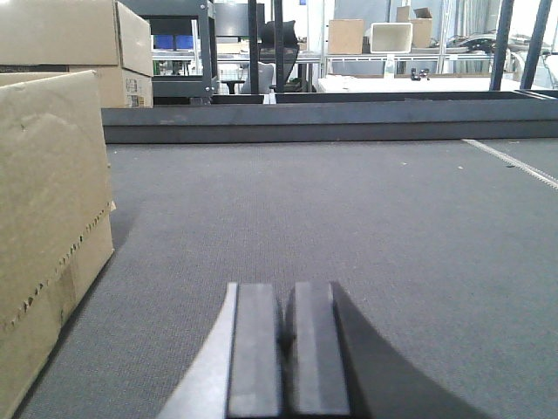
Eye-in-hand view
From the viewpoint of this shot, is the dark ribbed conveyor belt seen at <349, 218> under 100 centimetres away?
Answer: yes
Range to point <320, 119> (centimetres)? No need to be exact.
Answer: Maybe 93 centimetres.
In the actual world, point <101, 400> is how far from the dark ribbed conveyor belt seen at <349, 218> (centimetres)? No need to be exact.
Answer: They're about 36 centimetres apart.
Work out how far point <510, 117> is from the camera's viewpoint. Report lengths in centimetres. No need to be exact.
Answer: Estimated at 95 centimetres.
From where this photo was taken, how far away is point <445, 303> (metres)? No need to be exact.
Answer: It's 0.40 metres away.
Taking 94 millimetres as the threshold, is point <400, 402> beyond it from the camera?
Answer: no
